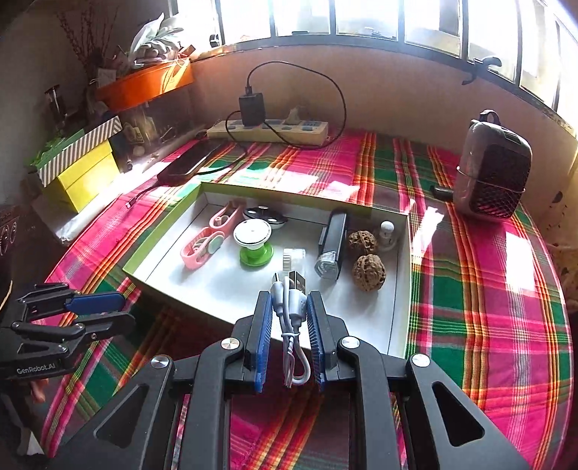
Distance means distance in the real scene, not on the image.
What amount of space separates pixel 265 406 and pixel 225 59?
655mm

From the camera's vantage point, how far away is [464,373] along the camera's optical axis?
12.2cm

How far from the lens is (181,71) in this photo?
41.3 cm

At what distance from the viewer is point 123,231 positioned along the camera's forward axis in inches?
10.71

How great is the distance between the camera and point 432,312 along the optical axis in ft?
0.552

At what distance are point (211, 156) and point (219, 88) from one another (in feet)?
0.854

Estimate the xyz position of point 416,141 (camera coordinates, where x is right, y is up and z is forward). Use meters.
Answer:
(0.282, 0.209, 0.426)

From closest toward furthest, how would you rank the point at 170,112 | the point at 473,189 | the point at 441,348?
the point at 441,348 < the point at 473,189 < the point at 170,112

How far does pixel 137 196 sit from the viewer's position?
1.040 feet

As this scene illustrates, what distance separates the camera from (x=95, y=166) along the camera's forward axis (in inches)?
13.67

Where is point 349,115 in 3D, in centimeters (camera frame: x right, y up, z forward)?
(13.3, 26.5, 45.1)

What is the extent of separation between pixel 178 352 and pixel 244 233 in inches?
4.70

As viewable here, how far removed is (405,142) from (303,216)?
340 mm

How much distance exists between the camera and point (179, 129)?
0.533 meters

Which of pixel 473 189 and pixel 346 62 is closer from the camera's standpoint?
pixel 473 189

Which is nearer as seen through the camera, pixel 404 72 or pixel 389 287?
pixel 389 287

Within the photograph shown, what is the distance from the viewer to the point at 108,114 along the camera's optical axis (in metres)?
0.397

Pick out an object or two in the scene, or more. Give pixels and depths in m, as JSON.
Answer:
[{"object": "open box", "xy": [397, 326], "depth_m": 0.151}]
